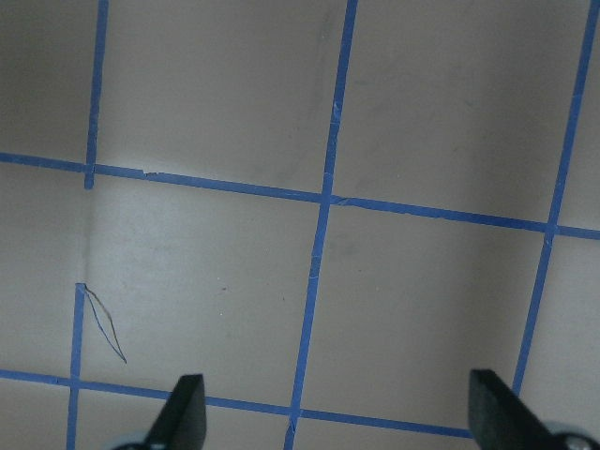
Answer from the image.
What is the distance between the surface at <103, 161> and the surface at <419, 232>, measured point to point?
334 mm
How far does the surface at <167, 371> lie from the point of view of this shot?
478 mm
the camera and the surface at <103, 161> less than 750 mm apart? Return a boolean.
True
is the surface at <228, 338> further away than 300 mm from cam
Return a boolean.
True
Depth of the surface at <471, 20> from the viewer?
426 mm
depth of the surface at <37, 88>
438 mm
